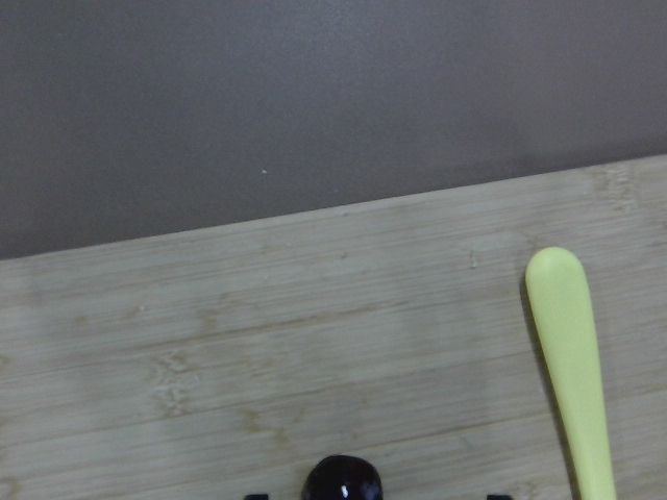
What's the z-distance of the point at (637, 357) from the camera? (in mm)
Roughly 188mm
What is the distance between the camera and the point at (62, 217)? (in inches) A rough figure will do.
Roughly 7in
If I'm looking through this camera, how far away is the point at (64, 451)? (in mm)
Roughly 172mm
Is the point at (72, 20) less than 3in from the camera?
No
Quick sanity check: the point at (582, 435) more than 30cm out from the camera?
No
